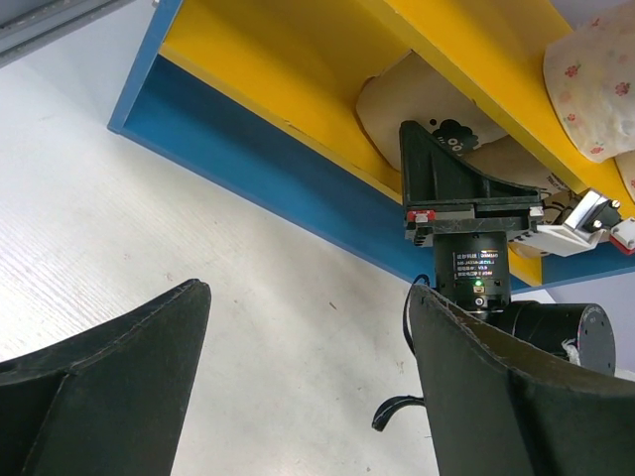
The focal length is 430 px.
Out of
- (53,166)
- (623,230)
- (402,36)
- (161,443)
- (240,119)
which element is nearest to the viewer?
(161,443)

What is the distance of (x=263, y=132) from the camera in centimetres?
50.9

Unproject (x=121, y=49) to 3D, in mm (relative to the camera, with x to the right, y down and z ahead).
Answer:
(-203, -196, 446)

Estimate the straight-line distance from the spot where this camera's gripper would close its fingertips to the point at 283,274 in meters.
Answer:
0.34

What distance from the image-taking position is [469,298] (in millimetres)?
311

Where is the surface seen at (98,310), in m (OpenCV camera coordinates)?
(-0.186, 0.062, 0.364)

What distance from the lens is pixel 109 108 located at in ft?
1.38

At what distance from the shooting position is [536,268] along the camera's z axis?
52.7 cm

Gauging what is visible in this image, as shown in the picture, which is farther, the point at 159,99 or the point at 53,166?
the point at 159,99

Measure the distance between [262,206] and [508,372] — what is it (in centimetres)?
43.2

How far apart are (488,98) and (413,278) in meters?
0.34

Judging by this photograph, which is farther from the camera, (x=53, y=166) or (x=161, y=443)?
(x=53, y=166)

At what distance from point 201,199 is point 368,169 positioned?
0.583ft

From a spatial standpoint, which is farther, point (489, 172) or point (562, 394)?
point (489, 172)

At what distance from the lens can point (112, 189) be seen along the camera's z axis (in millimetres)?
401

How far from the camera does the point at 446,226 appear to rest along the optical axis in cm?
31.5

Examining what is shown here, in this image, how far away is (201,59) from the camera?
0.33 m

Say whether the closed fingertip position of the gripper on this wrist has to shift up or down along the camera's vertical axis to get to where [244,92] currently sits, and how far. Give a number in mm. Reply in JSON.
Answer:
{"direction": "up", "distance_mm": 134}

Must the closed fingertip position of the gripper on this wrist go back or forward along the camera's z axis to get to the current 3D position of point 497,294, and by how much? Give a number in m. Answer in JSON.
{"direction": "forward", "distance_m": 0.160}

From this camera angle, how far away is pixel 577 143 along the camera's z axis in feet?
1.15

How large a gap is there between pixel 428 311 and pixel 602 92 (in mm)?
298

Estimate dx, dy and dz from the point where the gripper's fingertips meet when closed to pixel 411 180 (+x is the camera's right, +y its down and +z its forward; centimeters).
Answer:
(7.8, -6.4, 19.4)

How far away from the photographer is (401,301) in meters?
0.58

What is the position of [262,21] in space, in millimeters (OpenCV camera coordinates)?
(-48, -188, 373)

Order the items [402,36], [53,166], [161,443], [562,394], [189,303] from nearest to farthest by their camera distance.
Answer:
[562,394]
[161,443]
[189,303]
[402,36]
[53,166]

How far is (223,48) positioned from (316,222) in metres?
0.23

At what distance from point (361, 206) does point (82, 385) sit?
509 millimetres
